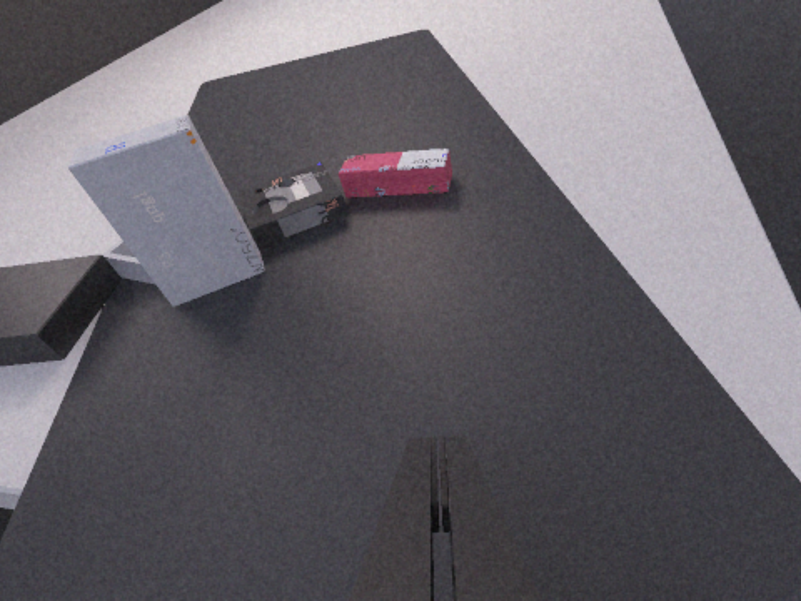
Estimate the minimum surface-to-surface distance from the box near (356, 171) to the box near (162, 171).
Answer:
0.076 m
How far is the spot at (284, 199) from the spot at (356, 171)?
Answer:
0.055 m
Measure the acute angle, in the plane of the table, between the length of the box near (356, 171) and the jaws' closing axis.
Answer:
11 degrees
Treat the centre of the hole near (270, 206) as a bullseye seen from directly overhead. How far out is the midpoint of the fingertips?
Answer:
0.245 m
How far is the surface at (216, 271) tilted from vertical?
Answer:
0 degrees
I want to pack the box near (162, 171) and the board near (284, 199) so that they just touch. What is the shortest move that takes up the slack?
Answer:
0.004 m
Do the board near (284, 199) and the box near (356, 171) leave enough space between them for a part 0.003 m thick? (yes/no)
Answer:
yes
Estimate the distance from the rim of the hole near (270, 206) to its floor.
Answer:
0.003 m
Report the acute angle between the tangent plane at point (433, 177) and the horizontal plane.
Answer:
90 degrees
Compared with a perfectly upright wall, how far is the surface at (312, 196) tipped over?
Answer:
89 degrees
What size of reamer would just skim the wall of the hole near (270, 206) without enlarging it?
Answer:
0.025 m
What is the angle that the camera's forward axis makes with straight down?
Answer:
48 degrees
